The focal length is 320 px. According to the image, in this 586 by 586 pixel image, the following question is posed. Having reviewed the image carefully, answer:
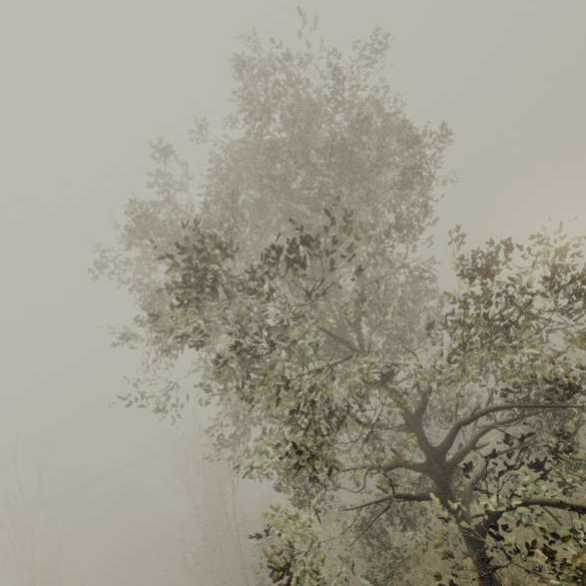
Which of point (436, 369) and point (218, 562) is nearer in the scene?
point (436, 369)

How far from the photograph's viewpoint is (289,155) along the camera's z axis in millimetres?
8310

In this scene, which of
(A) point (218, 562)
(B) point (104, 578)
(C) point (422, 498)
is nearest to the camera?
(C) point (422, 498)

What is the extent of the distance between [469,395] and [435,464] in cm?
348

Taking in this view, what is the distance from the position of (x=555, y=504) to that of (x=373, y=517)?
26.1ft

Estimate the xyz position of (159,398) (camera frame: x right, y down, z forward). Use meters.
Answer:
(-3.33, 2.61, 7.97)

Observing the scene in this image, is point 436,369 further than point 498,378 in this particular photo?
No

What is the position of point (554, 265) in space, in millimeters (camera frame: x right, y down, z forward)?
(5281, -563, 6572)

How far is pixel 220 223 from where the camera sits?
23.2ft

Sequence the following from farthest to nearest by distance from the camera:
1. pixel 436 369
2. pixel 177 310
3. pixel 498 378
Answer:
pixel 498 378 > pixel 436 369 > pixel 177 310

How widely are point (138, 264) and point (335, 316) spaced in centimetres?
611

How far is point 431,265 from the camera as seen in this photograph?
27.8 feet

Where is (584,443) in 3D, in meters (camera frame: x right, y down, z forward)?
(12.99, 6.67, 14.58)

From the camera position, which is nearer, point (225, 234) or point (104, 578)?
point (225, 234)

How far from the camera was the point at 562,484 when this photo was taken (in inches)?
269

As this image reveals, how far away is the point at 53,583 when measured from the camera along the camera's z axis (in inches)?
923

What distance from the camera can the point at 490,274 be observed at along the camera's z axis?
224 inches

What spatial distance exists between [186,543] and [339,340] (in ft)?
76.3

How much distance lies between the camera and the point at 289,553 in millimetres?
5178
